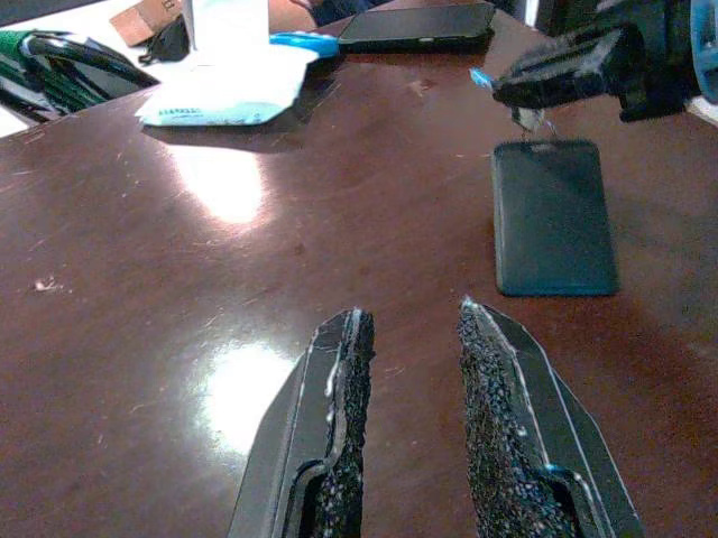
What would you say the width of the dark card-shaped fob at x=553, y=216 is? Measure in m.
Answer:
0.064 m
